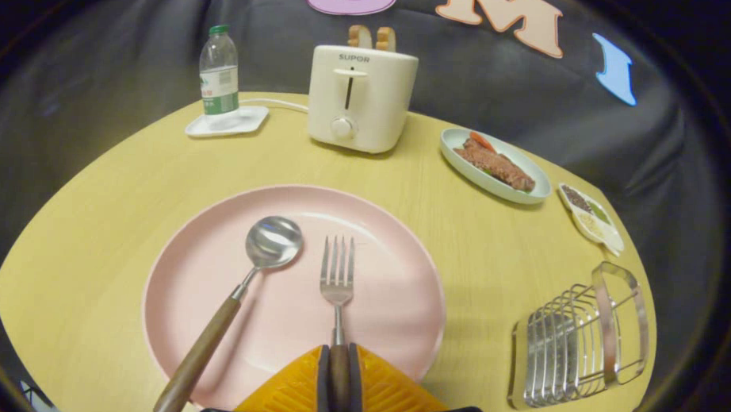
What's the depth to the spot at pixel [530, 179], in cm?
30.4 centimetres

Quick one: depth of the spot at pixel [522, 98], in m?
0.523 metres

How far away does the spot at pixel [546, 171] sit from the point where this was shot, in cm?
48.7 centimetres

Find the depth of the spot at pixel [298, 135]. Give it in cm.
40.3 centimetres

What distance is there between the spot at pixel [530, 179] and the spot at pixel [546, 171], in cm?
27.0 centimetres

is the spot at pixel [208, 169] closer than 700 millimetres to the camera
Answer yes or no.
Yes

